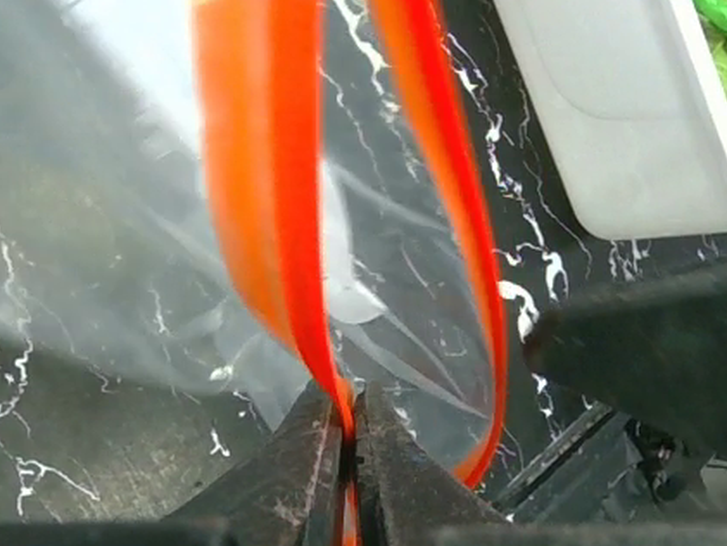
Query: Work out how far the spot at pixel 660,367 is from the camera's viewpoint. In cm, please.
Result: Around 14.2 centimeters
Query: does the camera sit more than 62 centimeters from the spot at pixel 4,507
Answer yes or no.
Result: No
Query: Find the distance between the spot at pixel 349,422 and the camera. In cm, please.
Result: Around 11.3 centimeters
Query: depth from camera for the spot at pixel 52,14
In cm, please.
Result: Around 35.7 centimeters
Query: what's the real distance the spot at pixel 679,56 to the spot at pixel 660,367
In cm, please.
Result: Around 30.1 centimeters
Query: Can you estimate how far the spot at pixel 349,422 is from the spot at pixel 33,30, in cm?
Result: Around 31.5 centimeters
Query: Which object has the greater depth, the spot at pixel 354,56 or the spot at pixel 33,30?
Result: The spot at pixel 354,56
